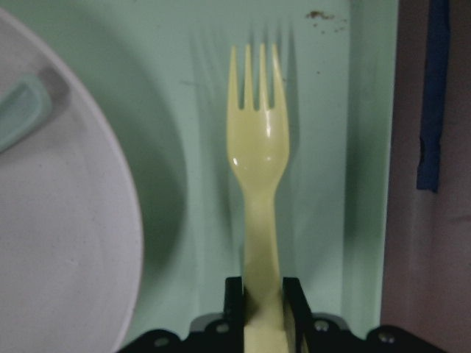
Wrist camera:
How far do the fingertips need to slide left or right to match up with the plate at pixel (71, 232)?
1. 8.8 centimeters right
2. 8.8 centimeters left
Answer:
2
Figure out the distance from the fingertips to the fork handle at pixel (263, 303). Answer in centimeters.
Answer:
1.6 centimeters
